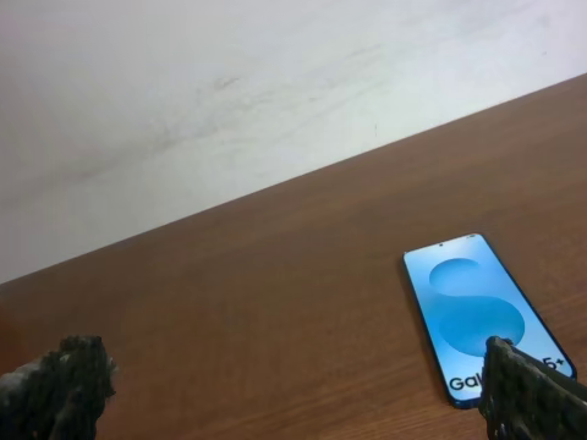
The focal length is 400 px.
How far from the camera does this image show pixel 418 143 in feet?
1.907

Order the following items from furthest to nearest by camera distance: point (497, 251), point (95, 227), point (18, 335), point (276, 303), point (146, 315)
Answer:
point (95, 227) > point (18, 335) > point (146, 315) > point (276, 303) > point (497, 251)

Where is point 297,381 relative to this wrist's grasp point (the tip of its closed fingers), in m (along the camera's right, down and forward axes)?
(0.002, 0.090, 0.207)

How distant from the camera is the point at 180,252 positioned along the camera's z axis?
1.821 feet

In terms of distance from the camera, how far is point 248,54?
0.544 meters

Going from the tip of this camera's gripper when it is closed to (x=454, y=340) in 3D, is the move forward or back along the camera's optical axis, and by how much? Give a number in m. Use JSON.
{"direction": "forward", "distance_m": 0.181}

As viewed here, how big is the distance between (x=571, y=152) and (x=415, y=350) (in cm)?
31.1

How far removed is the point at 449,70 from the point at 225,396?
1.714ft

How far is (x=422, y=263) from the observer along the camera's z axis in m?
0.353

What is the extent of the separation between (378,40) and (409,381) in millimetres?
455

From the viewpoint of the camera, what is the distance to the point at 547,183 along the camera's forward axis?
15.59 inches

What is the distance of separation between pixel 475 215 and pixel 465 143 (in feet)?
0.577

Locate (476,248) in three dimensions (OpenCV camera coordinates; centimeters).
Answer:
(16.0, 2.5, 34.2)

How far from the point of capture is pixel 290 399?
0.291 metres

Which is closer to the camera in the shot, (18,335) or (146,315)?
(146,315)

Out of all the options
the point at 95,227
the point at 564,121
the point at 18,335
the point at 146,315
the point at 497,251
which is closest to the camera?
the point at 497,251

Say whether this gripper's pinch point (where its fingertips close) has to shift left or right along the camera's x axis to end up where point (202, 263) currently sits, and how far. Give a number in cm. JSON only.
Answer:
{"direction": "left", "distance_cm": 11.7}

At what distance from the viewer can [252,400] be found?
0.989 ft

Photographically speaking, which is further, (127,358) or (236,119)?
(236,119)

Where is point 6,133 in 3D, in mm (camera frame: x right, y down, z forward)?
(-412, -124, 576)

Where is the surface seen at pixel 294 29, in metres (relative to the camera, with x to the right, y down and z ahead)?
(0.001, -0.255, 0.532)

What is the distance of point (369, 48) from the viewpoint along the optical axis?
21.63 inches

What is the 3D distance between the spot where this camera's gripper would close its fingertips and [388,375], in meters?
0.209

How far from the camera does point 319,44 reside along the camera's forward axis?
1.783 feet

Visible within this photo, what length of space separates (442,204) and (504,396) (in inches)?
14.53

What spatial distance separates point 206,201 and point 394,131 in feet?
1.039
